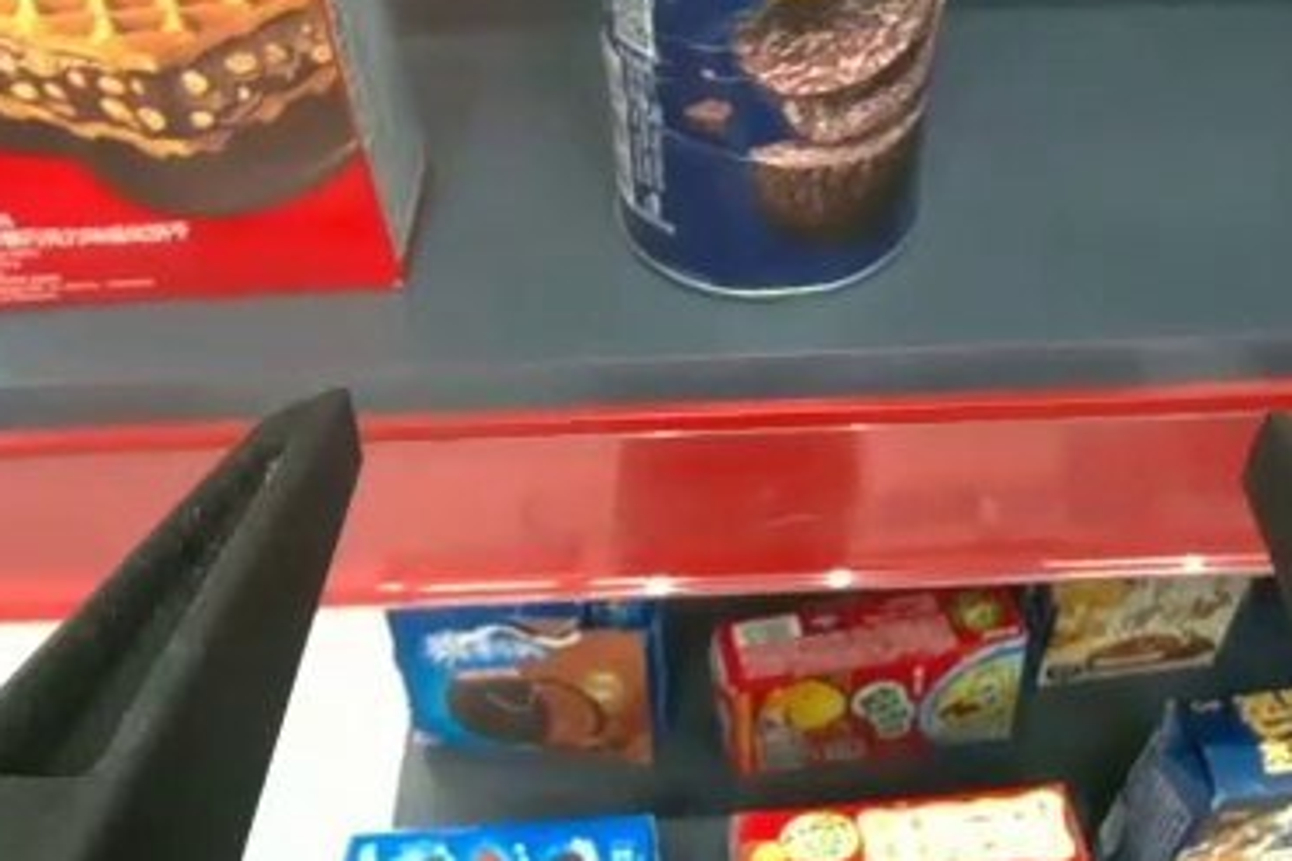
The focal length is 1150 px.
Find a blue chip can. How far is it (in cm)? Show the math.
Position in the image: (768, 78)
Edge pixels: (610, 80), (929, 80)
Apparent span = 929 - 610 = 319 px
Physical span ~ 5.9 cm
Depth = focal length * physical span / apparent span = 1150 * 5.9 / 319 = 21.3 cm
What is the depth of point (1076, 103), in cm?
27.2
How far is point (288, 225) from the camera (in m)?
0.23
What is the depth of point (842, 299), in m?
0.23
